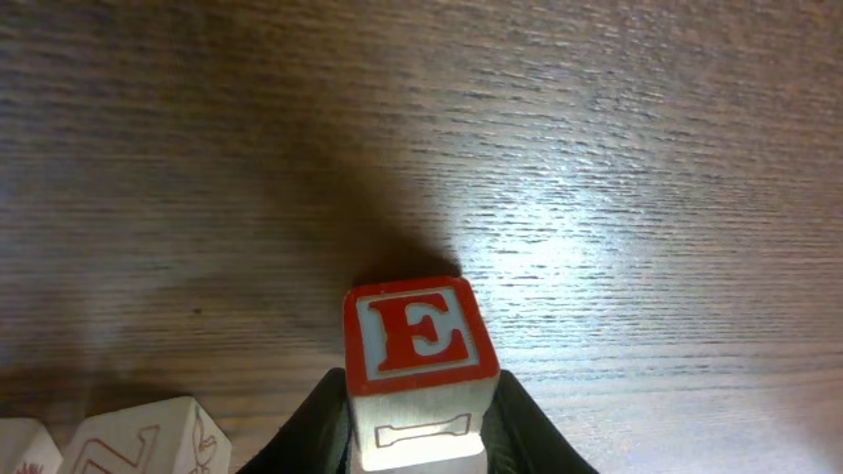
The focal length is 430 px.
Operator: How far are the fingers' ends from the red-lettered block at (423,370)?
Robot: 17 mm
